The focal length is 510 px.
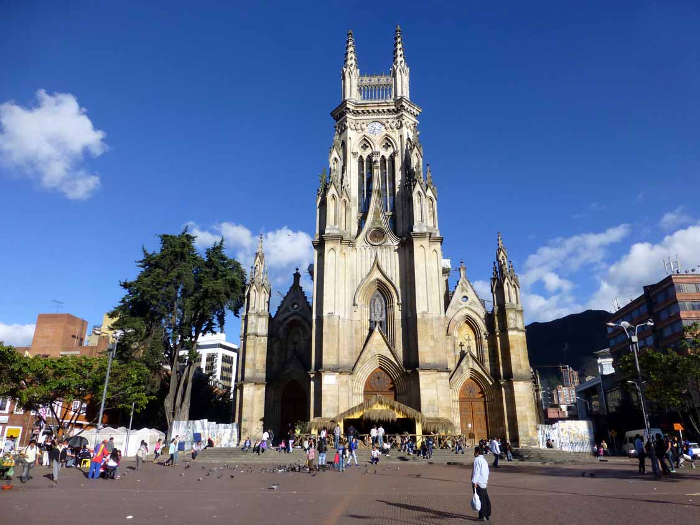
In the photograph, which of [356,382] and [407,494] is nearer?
[407,494]

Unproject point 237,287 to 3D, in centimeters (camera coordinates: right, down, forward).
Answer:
(-965, 216, 4328)

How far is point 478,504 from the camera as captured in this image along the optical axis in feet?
32.7

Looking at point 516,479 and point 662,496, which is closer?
point 662,496

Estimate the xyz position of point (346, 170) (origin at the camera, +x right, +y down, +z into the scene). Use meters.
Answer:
(-0.33, -8.20, 45.12)

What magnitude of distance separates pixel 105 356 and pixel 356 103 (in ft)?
101

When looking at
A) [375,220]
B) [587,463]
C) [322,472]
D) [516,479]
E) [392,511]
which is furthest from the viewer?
[375,220]

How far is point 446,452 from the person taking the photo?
3094 centimetres

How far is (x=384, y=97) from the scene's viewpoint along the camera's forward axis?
49.7m

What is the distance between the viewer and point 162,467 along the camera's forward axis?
25.0 m

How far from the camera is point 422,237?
1571 inches

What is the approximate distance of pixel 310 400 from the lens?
36781 millimetres

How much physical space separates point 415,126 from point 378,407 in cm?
2730

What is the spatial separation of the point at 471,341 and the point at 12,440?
3047 cm

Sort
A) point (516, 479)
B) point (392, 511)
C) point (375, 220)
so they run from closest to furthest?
point (392, 511) < point (516, 479) < point (375, 220)

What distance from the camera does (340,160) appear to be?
44812mm

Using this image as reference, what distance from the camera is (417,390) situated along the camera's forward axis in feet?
118

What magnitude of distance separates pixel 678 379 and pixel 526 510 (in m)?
28.0

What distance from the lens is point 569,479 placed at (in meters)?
18.6

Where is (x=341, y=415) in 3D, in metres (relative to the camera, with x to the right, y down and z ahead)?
(-0.54, 10.15, 33.56)

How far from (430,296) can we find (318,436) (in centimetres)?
1306

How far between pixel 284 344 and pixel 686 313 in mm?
42545

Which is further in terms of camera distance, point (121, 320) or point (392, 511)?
point (121, 320)
